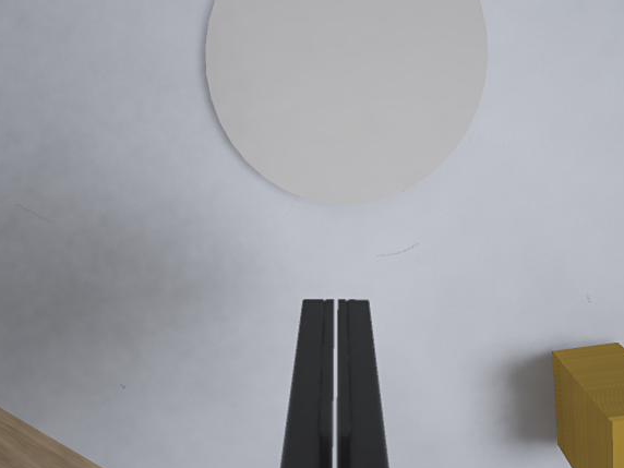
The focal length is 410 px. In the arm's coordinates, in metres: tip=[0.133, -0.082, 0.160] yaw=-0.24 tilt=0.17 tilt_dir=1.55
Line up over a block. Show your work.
Block: pixel (623, 433)
Where the gripper would land: (343, 237)
Error right in the picture ≈ 0.087 m
Error up in the picture ≈ -0.050 m
Picture right, in the arm's axes = (cos(yaw), sin(yaw)) = (cos(-0.24), sin(-0.24)) = (0.971, -0.238)
Picture up, in the arm's axes = (-sin(yaw), cos(yaw)) = (0.238, 0.971)
Move = error right * picture right + error up * picture up = 0.087 * (0.971, -0.238) + (-0.050) * (0.238, 0.971) = (0.073, -0.069) m
Target = tip + move = (0.133, -0.082) + (0.073, -0.069) = (0.206, -0.151) m
Length of the move = sqrt(0.073^2 + (-0.069)^2) = 0.100 m
Lined up before the move (within 0.02 m)? 0.100 >= 0.02, so no
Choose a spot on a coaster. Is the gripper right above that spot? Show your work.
Coaster: pixel (346, 59)
Where the gripper would land: (343, 237)
Error right in the picture ≈ 0.000 m
Error up in the picture ≈ 0.062 m
Picture right, in the arm's axes = (cos(yaw), sin(yaw)) = (cos(-0.24), sin(-0.24)) = (0.971, -0.238)
Picture up, in the arm's axes = (-sin(yaw), cos(yaw)) = (0.238, 0.971)
Move = error right * picture right + error up * picture up = 0.000 * (0.971, -0.238) + 0.062 * (0.238, 0.971) = (0.015, 0.060) m
Target = tip + move = (0.133, -0.082) + (0.015, 0.060) = (0.148, -0.022) m
Length of the move = sqrt(0.015^2 + 0.060^2) = 0.062 m
Lined up (within 0.02 m)? 0.062 >= 0.02, so no
